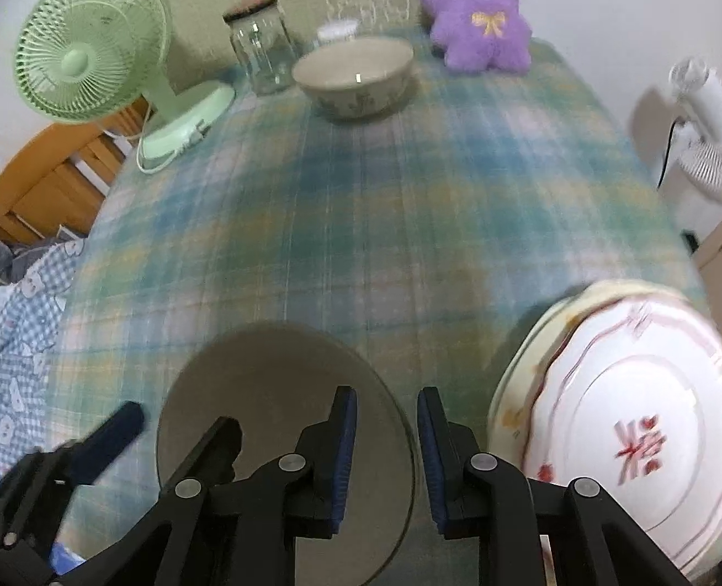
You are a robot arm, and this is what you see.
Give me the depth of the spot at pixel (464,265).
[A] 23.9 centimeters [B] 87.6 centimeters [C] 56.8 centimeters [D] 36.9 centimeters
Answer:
[A]
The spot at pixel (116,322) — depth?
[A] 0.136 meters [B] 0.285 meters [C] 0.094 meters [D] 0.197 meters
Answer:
[B]
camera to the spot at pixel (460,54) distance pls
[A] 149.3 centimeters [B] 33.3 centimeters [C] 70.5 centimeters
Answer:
[B]
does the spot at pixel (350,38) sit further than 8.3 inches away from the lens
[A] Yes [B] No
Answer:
[A]
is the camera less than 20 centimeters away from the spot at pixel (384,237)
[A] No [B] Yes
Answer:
[A]
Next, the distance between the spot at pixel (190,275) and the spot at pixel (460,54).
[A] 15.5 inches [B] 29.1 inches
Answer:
[A]
